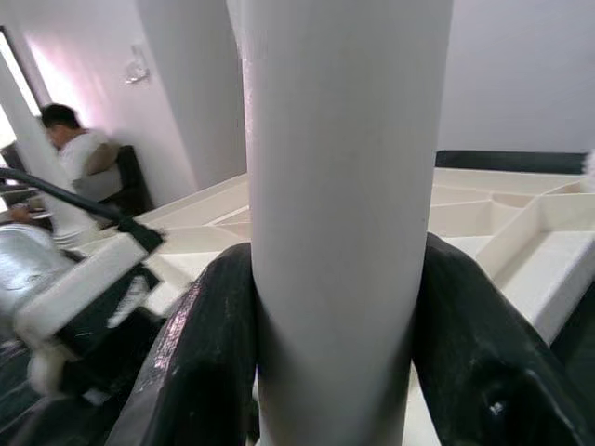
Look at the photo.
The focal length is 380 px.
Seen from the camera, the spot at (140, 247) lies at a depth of 0.14 m.
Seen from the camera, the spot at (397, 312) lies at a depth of 0.07 m.
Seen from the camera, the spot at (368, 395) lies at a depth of 0.07 m.
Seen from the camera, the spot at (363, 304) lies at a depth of 0.06 m.
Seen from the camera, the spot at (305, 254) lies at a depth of 0.06 m.
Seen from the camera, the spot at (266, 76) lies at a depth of 0.06 m.
